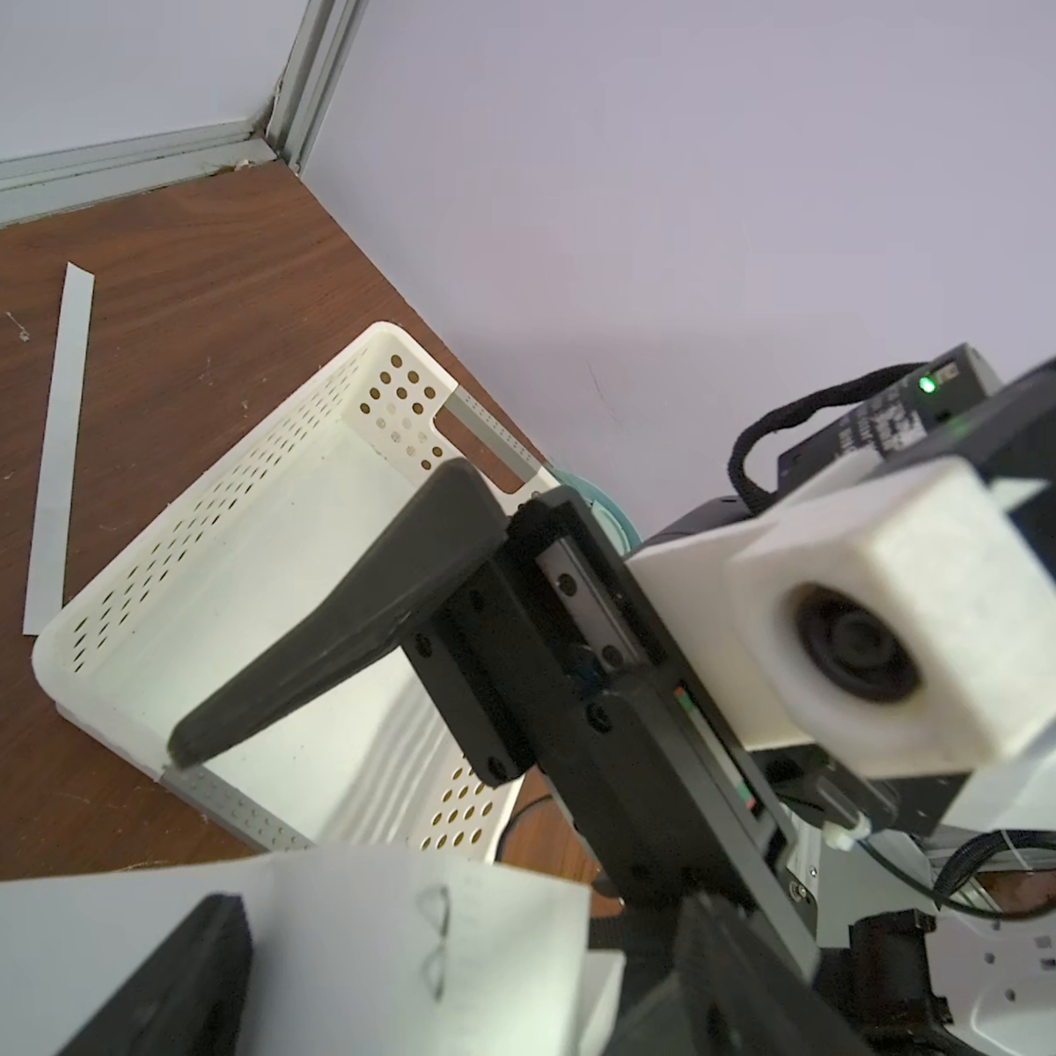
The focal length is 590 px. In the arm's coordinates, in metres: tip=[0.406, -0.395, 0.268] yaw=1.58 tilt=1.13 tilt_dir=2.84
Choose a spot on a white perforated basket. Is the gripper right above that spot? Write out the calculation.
White perforated basket: pixel (355, 772)
Where the gripper would land: (463, 893)
Offset right in the picture ≈ 0.083 m (measured parallel to the ground, though from here the point appears left of the landing spot)
Offset up in the picture ≈ 0.081 m
Picture right, in the arm's axes = (cos(yaw), sin(yaw)) = (cos(1.58), sin(1.58)) = (-0.009, 1.000)
Picture up, in the arm's axes = (-sin(yaw), cos(yaw)) = (-1.000, -0.009)
Move = offset right × picture right + offset up × picture up = 0.083 × (-0.009, 1.000) + 0.081 × (-1.000, -0.009) = (-0.082, 0.082) m
New position = tip + move = (0.406, -0.395) + (-0.082, 0.082) = (0.324, -0.313) m
Distance to move = √((-0.082)² + 0.082²) = 0.116 m
Lined up (within 0.02 m)? 0.116 ≥ 0.02, so no
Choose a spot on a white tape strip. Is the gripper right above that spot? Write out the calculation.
White tape strip: pixel (62, 398)
Where the gripper would land: (463, 893)
Offset right in the picture ≈ -0.122 m
Offset up in the picture ≈ 0.247 m
Picture right, in the arm's axes = (cos(yaw), sin(yaw)) = (cos(1.58), sin(1.58)) = (-0.009, 1.000)
Picture up, in the arm's axes = (-sin(yaw), cos(yaw)) = (-1.000, -0.009)
Move = offset right × picture right + offset up × picture up = -0.122 × (-0.009, 1.000) + 0.247 × (-1.000, -0.009) = (-0.246, -0.124) m
New position = tip + move = (0.406, -0.395) + (-0.246, -0.124) = (0.160, -0.519) m
Distance to move = √((-0.246)² + (-0.124)²) = 0.275 m
Lined up (within 0.02 m)? 0.275 ≥ 0.02, so no
